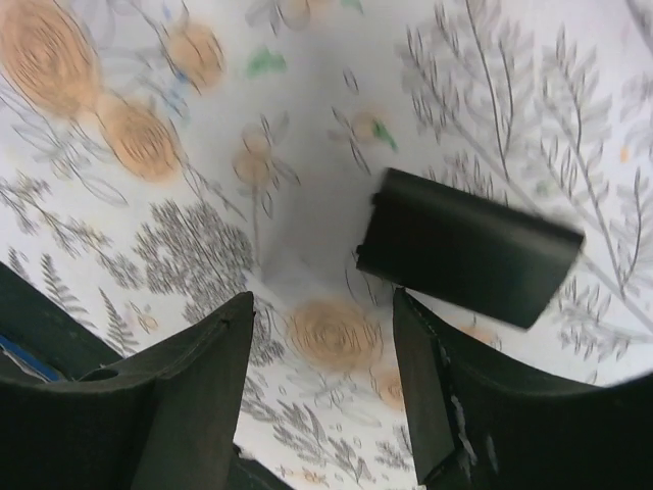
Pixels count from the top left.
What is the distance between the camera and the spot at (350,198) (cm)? Around 13.5 cm.
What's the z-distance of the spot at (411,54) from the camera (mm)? Maybe 109 mm.
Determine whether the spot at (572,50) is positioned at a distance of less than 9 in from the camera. Yes.
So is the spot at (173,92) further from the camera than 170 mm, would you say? No.
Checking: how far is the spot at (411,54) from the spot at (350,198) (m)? Close to 0.047 m.
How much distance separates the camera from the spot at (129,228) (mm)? Close to 165 mm.
